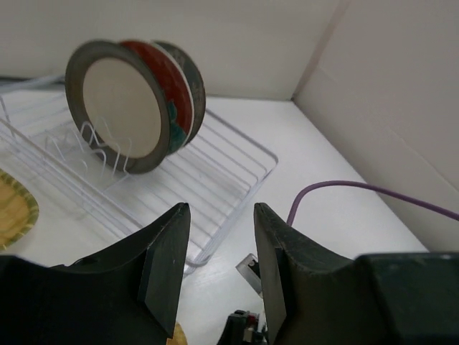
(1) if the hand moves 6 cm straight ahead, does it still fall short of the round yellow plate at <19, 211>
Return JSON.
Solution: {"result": true}
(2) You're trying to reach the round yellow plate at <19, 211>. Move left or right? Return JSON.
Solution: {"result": "left"}
